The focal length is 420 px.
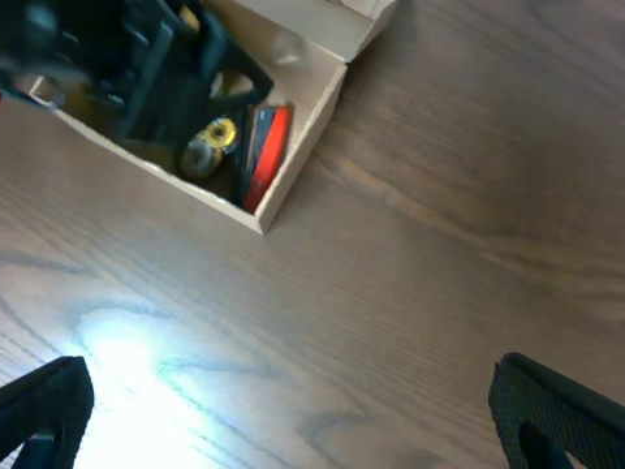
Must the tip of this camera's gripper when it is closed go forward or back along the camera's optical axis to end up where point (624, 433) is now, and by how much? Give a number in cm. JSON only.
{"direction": "back", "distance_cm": 3.3}

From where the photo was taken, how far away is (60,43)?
16.7cm

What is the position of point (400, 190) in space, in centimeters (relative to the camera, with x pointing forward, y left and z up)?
(40.5, -8.2, 4.1)

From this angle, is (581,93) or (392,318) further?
(581,93)

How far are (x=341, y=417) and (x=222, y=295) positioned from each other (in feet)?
0.500

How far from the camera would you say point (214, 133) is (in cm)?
37.5

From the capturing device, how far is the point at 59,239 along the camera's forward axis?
1.230 ft

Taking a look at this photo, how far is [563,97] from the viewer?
1.406ft

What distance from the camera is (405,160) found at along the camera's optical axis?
16.10 inches

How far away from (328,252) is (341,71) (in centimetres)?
16.0

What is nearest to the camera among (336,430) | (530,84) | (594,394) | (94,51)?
(594,394)

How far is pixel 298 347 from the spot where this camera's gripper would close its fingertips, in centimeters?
29.4

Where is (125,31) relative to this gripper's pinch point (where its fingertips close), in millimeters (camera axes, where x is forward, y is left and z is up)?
(93, 80, 127)

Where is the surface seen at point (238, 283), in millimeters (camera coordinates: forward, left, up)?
(383, 68, -45)

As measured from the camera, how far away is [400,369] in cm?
38.6

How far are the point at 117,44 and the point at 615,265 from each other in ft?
1.482

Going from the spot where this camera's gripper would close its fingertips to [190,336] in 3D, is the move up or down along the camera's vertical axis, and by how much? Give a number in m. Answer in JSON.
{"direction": "down", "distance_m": 0.058}

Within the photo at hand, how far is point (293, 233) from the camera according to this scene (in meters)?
0.393

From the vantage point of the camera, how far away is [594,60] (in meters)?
0.436

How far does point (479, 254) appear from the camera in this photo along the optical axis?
1.325ft

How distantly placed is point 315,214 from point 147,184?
0.160 meters

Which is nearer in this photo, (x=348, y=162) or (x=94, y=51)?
(x=94, y=51)

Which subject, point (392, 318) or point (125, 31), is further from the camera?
point (392, 318)

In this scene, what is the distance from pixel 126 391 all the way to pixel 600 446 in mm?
380

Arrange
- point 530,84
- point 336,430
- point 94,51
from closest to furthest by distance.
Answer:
point 94,51 → point 336,430 → point 530,84

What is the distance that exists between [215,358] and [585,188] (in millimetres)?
385

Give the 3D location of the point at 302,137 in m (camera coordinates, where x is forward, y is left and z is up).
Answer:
(0.301, 0.007, 0.069)
